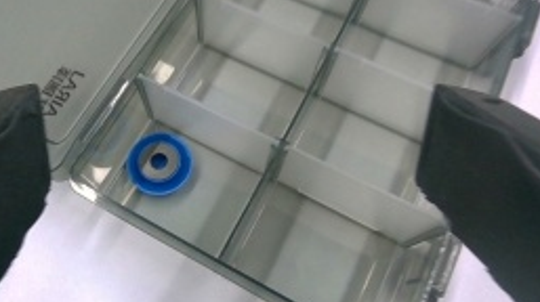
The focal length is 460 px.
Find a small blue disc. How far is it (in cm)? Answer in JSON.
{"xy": [158, 160], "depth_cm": 20.9}
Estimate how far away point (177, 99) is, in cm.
18.5
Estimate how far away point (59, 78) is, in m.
0.215
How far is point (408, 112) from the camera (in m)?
0.197
